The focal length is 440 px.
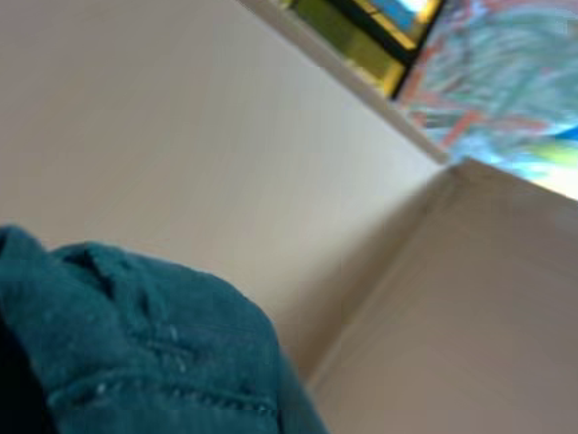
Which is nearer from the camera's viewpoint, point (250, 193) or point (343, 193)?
point (250, 193)

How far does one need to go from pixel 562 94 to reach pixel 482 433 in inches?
72.97

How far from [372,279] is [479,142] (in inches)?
63.41

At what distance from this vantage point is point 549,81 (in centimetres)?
217.0

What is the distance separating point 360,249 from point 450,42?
203.8 cm

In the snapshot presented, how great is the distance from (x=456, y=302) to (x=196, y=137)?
636mm

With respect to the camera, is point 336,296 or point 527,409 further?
point 336,296

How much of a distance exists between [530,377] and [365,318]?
0.360m

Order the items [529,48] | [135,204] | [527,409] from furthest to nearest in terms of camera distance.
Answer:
[529,48] > [527,409] > [135,204]

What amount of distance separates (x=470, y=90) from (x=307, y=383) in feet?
6.413

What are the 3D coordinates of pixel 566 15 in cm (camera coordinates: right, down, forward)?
(131.8, -96.0, 216.8)

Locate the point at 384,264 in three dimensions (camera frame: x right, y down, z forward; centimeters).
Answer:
(22.4, 11.3, 104.7)

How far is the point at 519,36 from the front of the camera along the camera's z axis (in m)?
2.295

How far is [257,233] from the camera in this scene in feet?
2.608

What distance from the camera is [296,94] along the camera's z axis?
706mm

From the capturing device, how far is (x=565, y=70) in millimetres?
2130

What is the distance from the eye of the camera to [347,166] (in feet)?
2.757

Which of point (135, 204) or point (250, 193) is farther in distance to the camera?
point (250, 193)

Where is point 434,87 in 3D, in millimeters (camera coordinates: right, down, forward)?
(827, -740, 2562)

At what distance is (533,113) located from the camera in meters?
2.191

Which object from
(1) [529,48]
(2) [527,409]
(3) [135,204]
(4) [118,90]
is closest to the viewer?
(4) [118,90]

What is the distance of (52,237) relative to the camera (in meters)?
0.591

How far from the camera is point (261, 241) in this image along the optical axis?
0.810 meters
